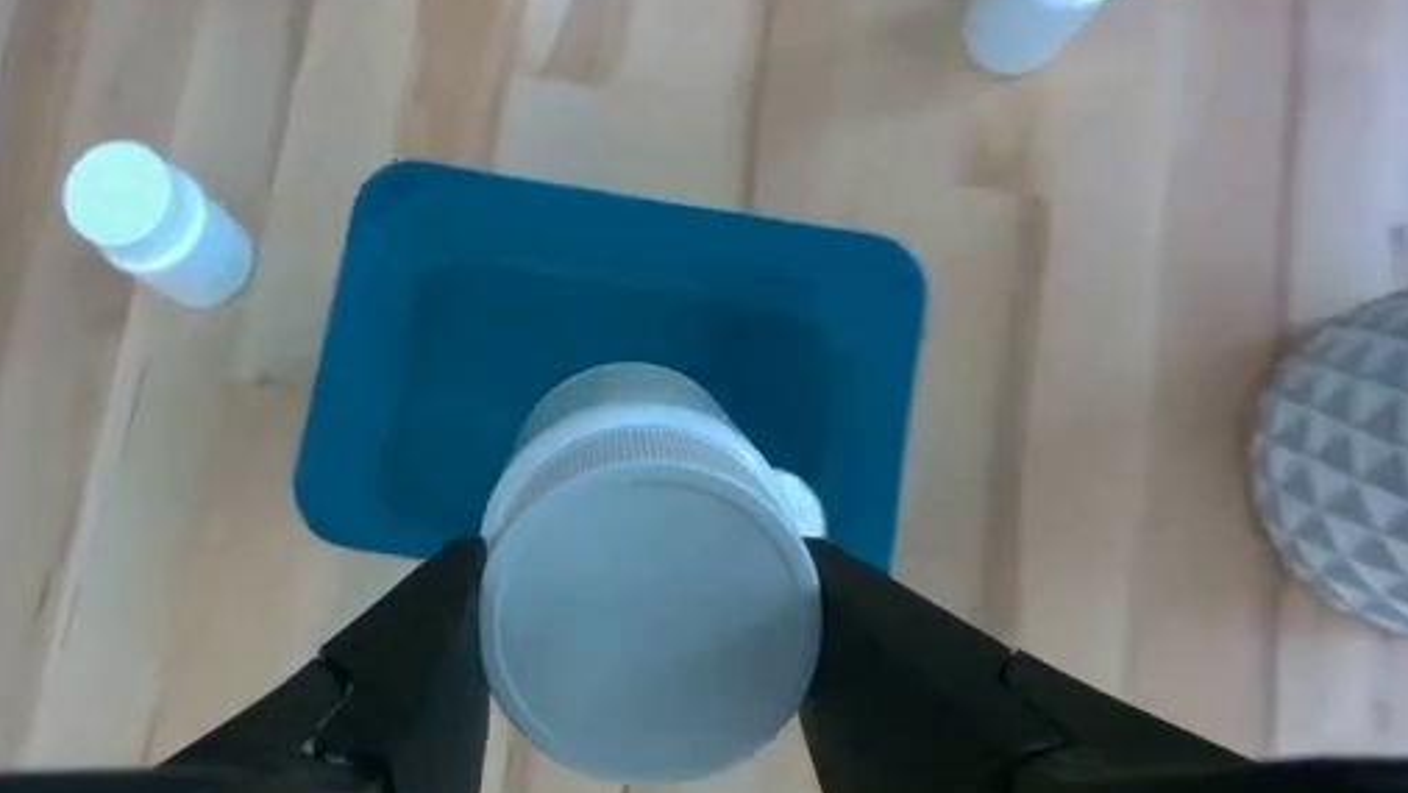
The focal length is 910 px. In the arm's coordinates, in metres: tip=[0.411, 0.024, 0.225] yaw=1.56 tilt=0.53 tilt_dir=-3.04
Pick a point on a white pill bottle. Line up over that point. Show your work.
White pill bottle: pixel (652, 607)
Going straight down, the gripper lands at: (658, 591)
Gap right in the image ≈ -0.001 m
Gap up in the image ≈ -0.002 m
Image right, in the arm's axes = (cos(yaw), sin(yaw)) = (cos(1.56), sin(1.56)) = (0.011, 1.000)
Image up, in the arm's axes = (-sin(yaw), cos(yaw)) = (-1.000, 0.011)
Move = gap right * image right + gap up * image up = -0.001 * (0.011, 1.000) + (-0.002) * (-1.000, 0.011) = (0.002, -0.001) m
Target = tip + move = (0.411, 0.024) + (0.002, -0.001) = (0.413, 0.023) m
Distance to move = sqrt(0.002^2 + (-0.001)^2) = 0.002 m
Lined up before moving (within 0.02 m)? 0.002 < 0.02, so yes
